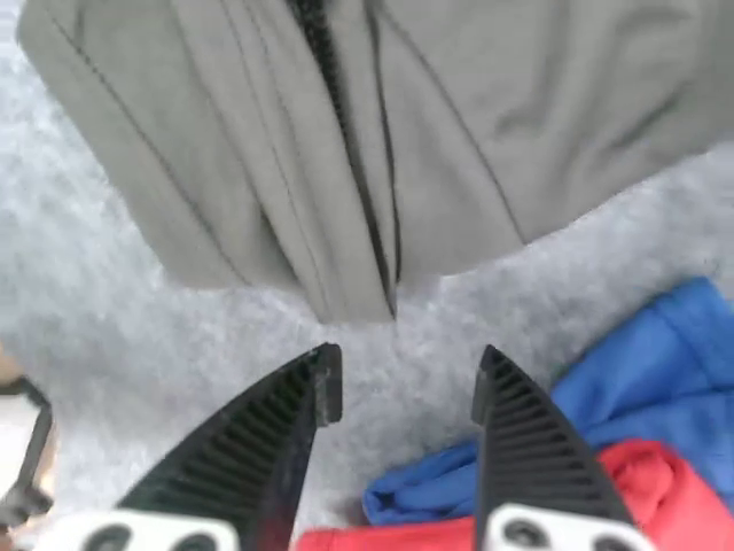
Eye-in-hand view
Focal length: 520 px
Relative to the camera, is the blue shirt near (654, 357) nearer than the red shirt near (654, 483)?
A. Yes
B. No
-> B
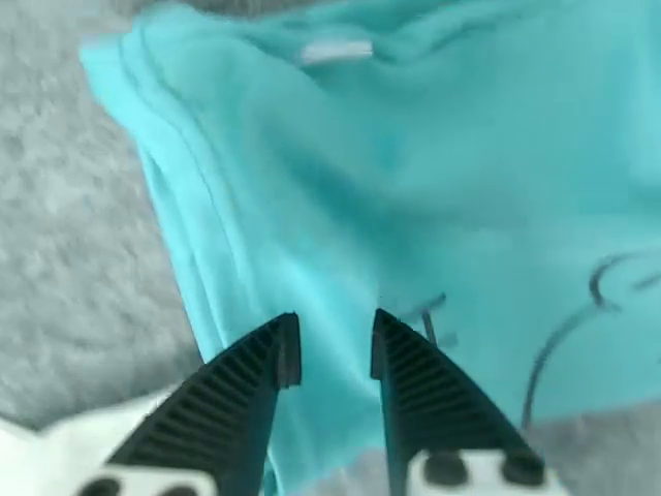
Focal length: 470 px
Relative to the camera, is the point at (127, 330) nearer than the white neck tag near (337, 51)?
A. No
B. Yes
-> A
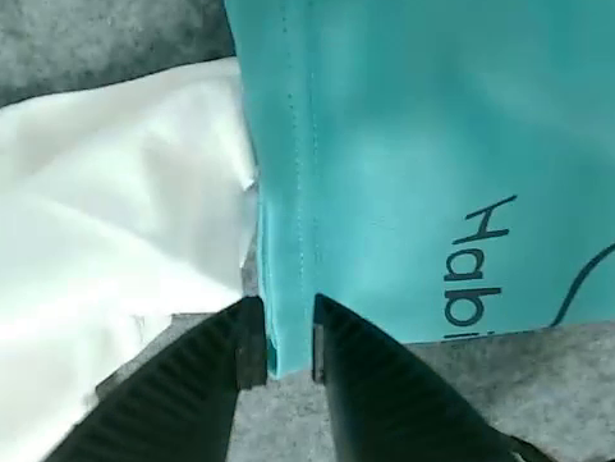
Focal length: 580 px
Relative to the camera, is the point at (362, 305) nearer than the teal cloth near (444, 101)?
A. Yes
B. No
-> B
